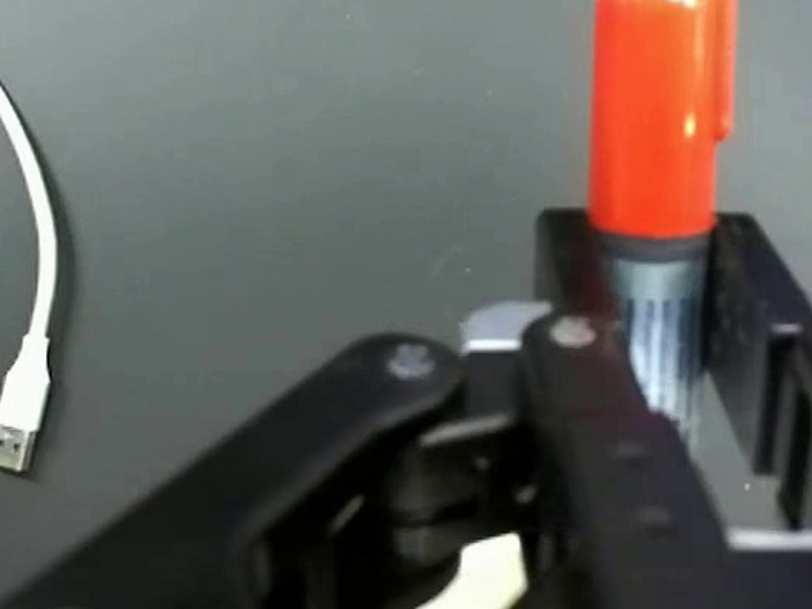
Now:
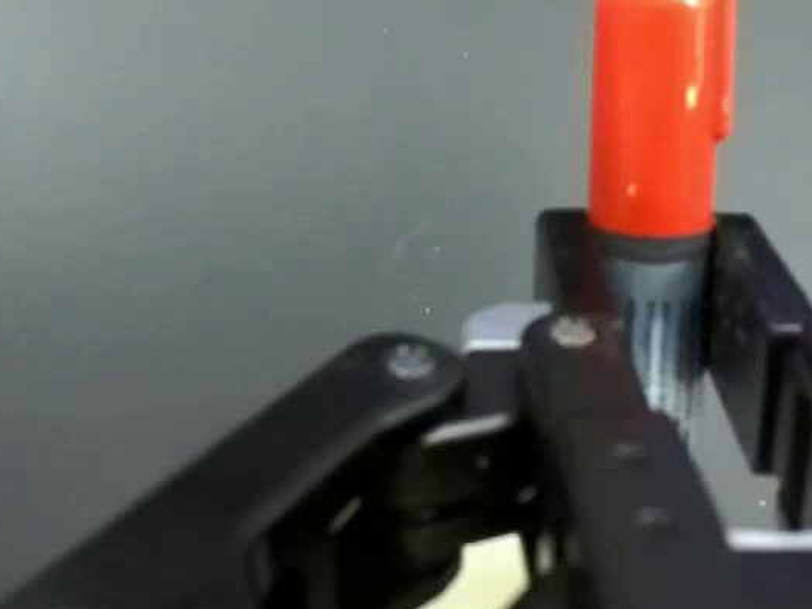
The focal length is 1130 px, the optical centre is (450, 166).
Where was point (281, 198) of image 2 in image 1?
[334, 226]
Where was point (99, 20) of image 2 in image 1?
[169, 70]
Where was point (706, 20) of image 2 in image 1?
moved
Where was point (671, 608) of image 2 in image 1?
on the gripper
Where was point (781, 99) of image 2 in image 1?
[775, 119]
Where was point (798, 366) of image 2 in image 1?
on the gripper
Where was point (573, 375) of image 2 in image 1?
on the gripper
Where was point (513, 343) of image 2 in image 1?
on the gripper
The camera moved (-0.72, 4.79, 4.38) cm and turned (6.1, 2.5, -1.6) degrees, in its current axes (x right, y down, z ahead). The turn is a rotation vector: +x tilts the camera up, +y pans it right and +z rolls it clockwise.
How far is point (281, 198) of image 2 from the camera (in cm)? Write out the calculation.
In image 1: (334, 226)
Lens distortion: small
Without the rotation = (334, 226) rotated by (-6.1, -2.5, 1.6) degrees = (279, 344)
Disparity in y = 344 - 198 = 146 px
Pixels from centre = 344 - 166 = 178 px
Depth = (focal length · move down - pixels from centre · move ahead) / disparity = (1130 · 4.79 - 178 · 4.38) / 146 = (5412.7 - 779.64) / 146 = 4633.06 / 146 = 31.7 cm
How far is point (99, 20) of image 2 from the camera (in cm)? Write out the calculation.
In image 1: (169, 70)
Lens distortion: small
Without the rotation = (169, 70) rotated by (-6.1, -2.5, 1.6) degrees = (118, 182)
Disparity in y = 182 - 20 = 162 px
Pixels from centre = 182 - 166 = 16 px
Depth = (focal length · move down - pixels from centre · move ahead) / disparity = (1130 · 4.79 - 16 · 4.38) / 162 = (5412.7 - 70.08) / 162 = 5342.62 / 162 = 33.0 cm
